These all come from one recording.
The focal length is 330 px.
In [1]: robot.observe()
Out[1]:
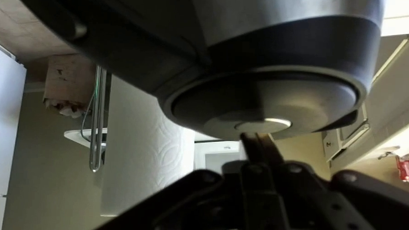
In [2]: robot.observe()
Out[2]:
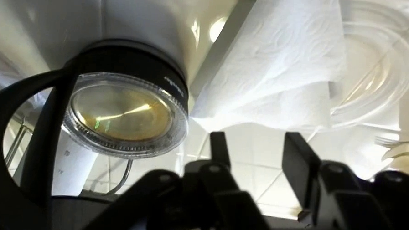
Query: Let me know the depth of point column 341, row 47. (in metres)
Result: Roughly 0.311 m.
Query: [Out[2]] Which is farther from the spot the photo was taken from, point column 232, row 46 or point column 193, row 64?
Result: My answer is point column 193, row 64.
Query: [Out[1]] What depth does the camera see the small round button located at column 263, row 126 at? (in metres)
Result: Roughly 0.169 m.
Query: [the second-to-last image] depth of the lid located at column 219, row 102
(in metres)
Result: Around 0.150 m.
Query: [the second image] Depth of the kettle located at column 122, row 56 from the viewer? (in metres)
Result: Maybe 0.340 m.
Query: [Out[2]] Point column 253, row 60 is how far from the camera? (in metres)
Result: 0.330 m or so.
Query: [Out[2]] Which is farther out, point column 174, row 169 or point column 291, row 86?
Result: Probably point column 174, row 169.
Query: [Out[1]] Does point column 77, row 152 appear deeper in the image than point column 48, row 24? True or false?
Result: True.
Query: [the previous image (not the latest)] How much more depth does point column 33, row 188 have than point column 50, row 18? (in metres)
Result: by 2.289 m
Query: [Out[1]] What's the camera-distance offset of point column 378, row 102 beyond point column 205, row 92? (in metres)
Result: Point column 378, row 102 sits 1.296 m further back.
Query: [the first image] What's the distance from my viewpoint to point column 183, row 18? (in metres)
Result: Roughly 0.133 m.
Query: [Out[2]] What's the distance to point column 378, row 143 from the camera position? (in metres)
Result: Roughly 0.501 m.
